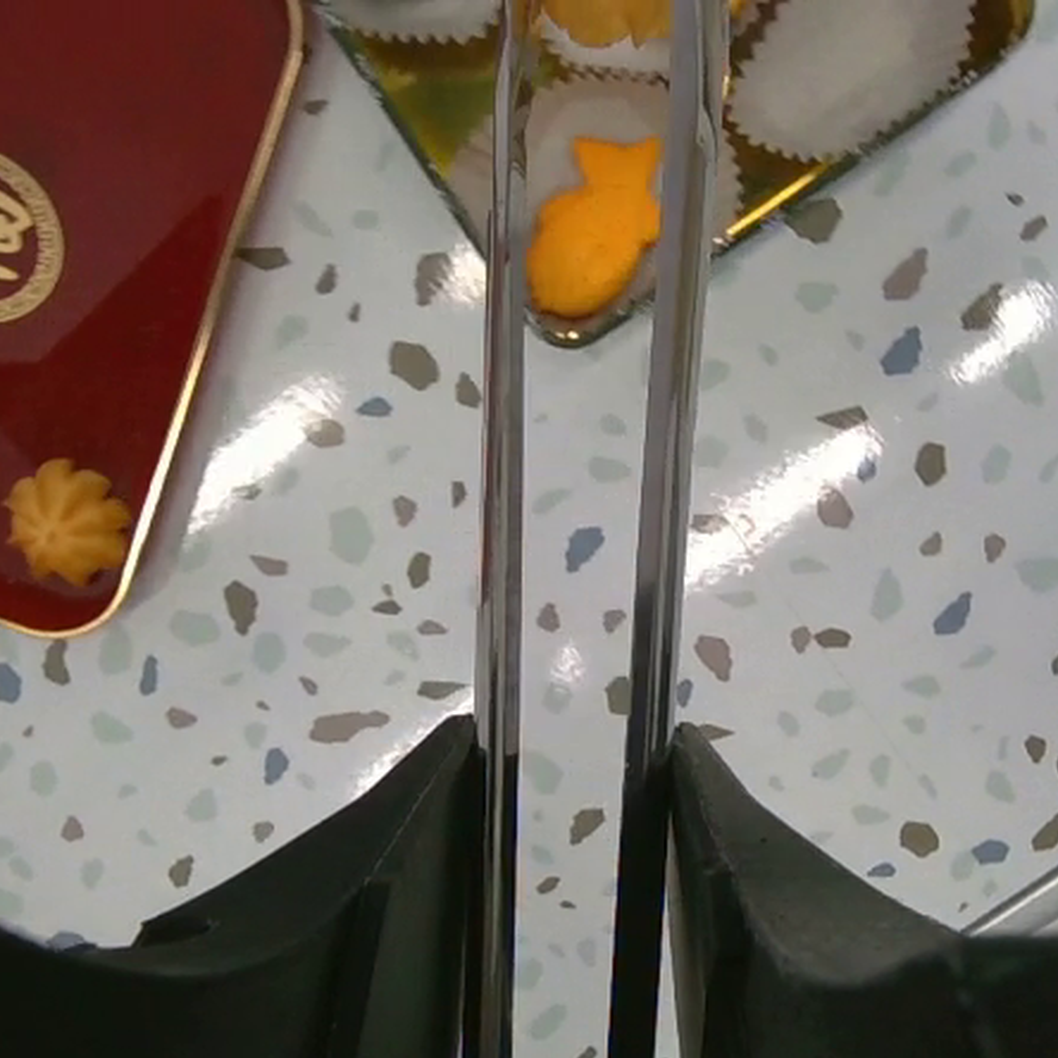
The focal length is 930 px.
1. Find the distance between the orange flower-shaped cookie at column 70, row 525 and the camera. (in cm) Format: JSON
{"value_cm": 32.0}
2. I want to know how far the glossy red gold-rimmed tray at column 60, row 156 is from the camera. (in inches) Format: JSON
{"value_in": 11.8}
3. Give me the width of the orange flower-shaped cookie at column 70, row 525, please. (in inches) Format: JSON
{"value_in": 1.4}
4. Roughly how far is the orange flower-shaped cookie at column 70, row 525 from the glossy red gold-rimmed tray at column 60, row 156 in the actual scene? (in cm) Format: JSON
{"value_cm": 12.1}
